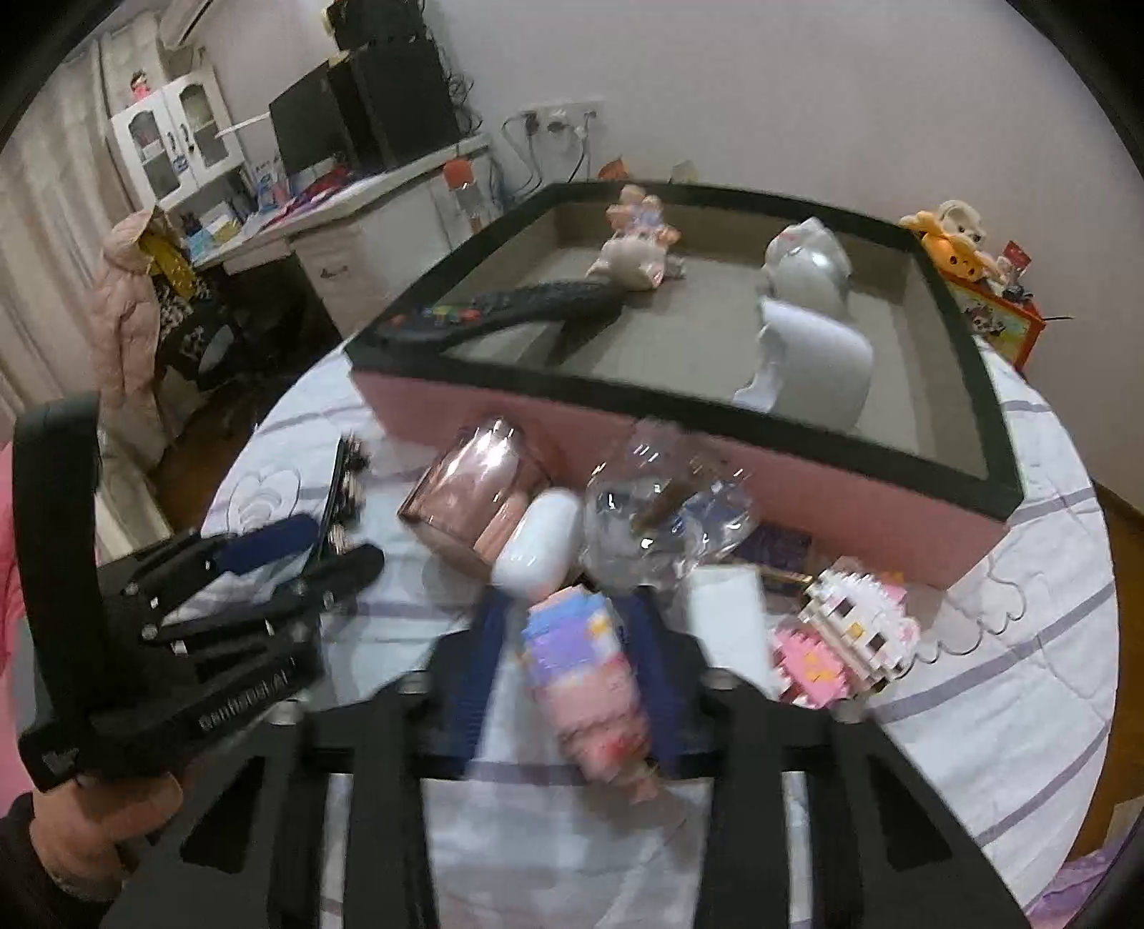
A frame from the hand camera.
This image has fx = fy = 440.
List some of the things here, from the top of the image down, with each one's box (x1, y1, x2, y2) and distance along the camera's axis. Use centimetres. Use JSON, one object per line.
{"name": "pink storage box", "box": [347, 183, 1022, 588], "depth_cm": 9.8}
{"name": "black remote control", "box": [375, 281, 626, 351], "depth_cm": 15.7}
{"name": "white curved plastic object", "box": [733, 298, 874, 432], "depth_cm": 14.1}
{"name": "rose gold metallic cup", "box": [398, 418, 551, 580], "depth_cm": 14.6}
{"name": "white curved plastic object", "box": [491, 489, 583, 604], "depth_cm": 12.7}

